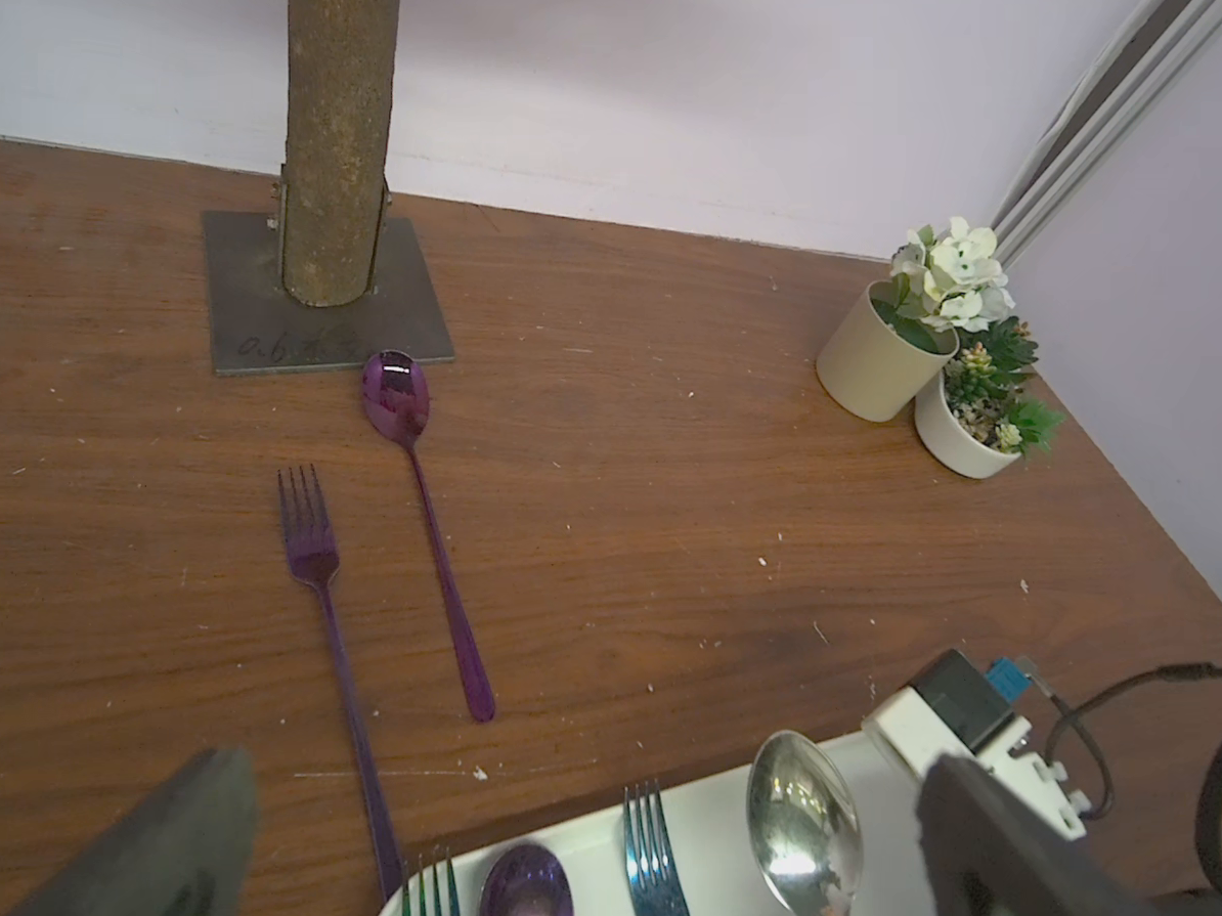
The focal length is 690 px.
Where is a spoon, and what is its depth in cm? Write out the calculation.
Location: (806, 841)
Edges: (752, 849), (858, 823)
Apparent size = sqrt((858 - 752)^2 + (849 - 823)^2) = 109 px
True size ≈ 4.6 cm
Depth = focal length * true size / apparent size = 690 * 4.6 / 109 = 29.1 cm
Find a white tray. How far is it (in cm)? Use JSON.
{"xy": [732, 901], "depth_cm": 32.8}
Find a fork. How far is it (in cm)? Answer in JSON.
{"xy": [302, 499], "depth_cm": 38.6}
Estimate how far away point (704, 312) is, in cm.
65.7
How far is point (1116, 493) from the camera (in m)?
0.70
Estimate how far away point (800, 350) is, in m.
0.67
